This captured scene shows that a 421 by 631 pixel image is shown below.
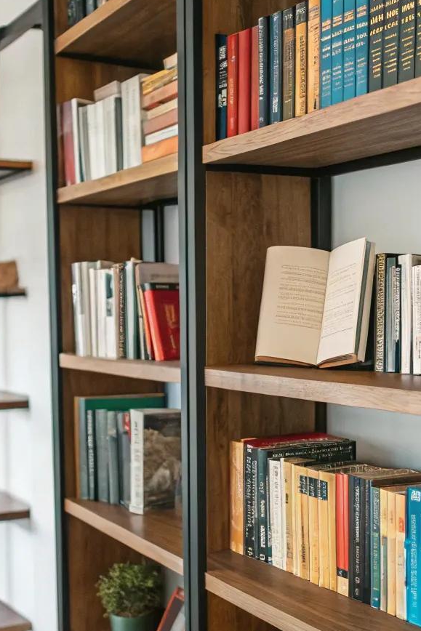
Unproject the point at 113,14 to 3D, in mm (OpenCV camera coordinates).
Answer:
(-203, -634, 1887)

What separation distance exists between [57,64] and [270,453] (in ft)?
3.83

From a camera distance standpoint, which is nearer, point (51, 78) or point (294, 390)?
point (294, 390)

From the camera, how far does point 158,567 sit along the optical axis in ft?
7.37

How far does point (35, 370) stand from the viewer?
9.42 feet

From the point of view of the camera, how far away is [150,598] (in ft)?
7.07

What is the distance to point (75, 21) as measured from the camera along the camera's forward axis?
2.14 metres

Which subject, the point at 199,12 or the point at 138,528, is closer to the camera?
the point at 199,12

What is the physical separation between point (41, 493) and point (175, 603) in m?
0.94

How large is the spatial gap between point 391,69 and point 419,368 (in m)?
0.43

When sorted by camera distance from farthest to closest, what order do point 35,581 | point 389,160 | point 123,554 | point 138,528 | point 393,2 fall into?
1. point 35,581
2. point 123,554
3. point 138,528
4. point 389,160
5. point 393,2

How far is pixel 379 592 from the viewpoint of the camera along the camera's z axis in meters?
1.34

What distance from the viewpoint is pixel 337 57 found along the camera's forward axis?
133cm

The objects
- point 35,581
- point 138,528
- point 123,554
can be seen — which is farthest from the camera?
point 35,581

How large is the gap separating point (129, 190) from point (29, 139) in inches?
40.2

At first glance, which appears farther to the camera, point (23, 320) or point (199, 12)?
point (23, 320)

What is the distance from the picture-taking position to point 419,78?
1091 millimetres

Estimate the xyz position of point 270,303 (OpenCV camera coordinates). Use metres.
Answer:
(0.11, -0.02, 1.56)

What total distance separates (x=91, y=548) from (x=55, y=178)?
0.93 metres

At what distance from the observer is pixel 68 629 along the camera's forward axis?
86.9 inches

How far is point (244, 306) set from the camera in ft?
5.33

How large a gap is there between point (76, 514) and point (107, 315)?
49 cm

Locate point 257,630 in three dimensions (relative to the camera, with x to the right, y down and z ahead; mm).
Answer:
(88, 595, 1635)
